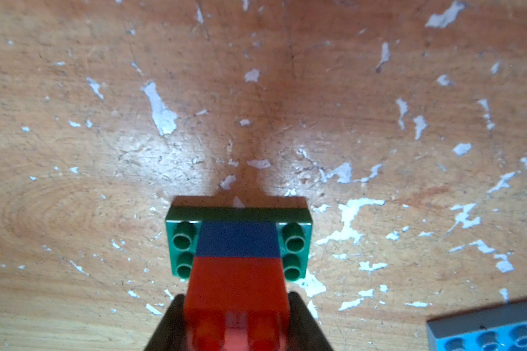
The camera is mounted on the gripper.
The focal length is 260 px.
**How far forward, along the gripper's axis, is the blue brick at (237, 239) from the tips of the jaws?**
The blue brick at (237, 239) is 15 mm ahead.

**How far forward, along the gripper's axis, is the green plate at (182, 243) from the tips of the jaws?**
The green plate at (182, 243) is 24 mm ahead.

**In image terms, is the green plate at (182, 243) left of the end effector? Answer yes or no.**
Yes.

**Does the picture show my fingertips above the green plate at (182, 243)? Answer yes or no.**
No.

